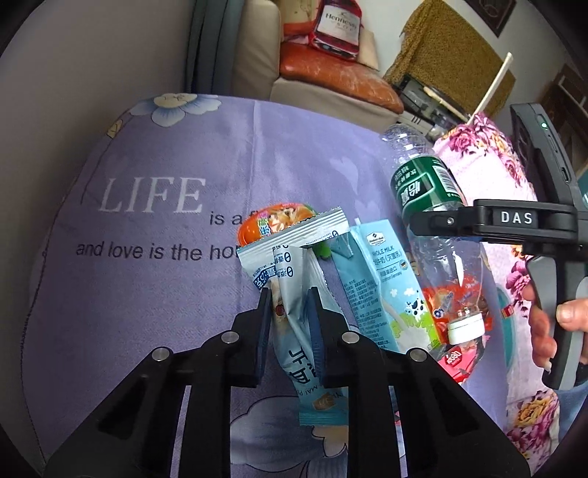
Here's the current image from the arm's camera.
Question: From this vantage point, how far off is the light blue snack wrapper near (x=294, y=257) (cm)?
Answer: 11.2 cm

Question: Compute the depth of the surface at (x=249, y=429) in camera coordinates. [cm]
Answer: 10.7 cm

Question: Calculate the distance from the blue milk carton near (x=375, y=279) to the surface at (x=304, y=184). [cm]
Answer: 12.0 cm

Question: How far is the purple cloth near (x=147, y=312) from me, looking through this camera (cm)?
Answer: 12.9 cm

